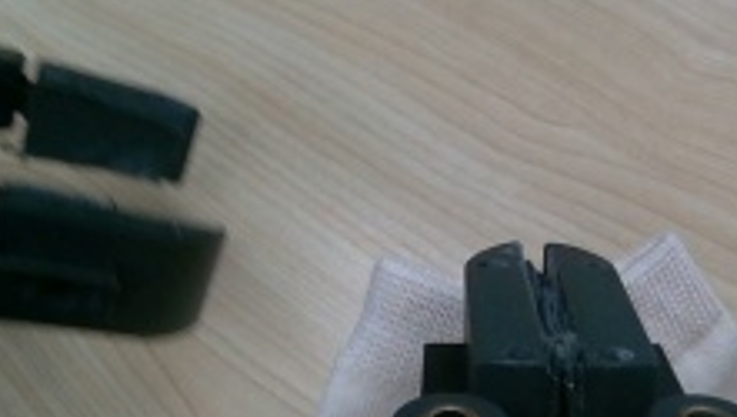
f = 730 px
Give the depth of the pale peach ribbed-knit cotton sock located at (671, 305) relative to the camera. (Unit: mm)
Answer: 166 millimeters.
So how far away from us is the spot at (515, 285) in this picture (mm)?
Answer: Around 94 millimeters.
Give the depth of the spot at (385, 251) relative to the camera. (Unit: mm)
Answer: About 208 millimeters.
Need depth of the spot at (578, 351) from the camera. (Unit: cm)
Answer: It's roughly 7.9 centimeters from the lens.
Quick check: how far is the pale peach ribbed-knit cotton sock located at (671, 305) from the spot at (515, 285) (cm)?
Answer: It's about 9.1 centimeters.
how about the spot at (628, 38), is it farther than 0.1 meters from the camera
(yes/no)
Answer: Yes.
